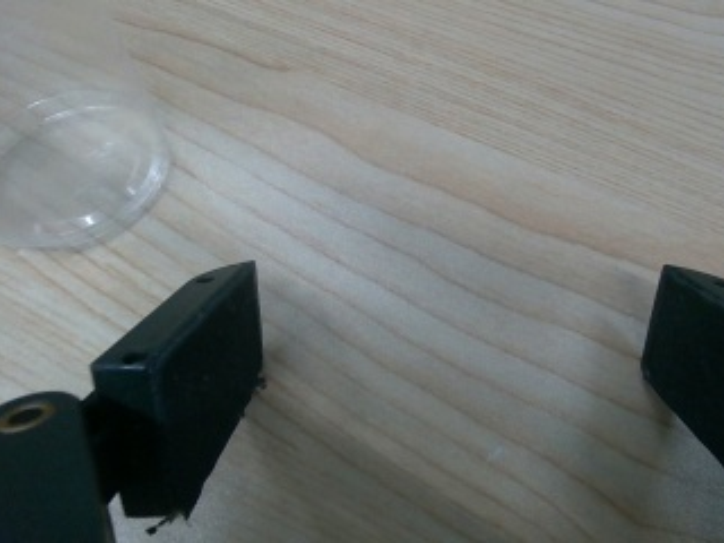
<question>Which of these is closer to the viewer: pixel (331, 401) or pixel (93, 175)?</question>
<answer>pixel (331, 401)</answer>
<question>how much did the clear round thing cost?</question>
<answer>can't tell from the photo</answer>
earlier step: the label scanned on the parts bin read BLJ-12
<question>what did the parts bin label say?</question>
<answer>it said BLJ-12</answer>
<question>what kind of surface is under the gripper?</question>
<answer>it's a pale surface with a wood-grain pattern.</answer>
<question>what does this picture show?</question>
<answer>two black gripper fingers are held open over a light wood-grain surface, with a round clear plastic item at the upper left.</answer>
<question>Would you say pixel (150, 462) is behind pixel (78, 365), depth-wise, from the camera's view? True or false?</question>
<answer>false</answer>
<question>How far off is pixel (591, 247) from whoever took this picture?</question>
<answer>11 centimetres</answer>
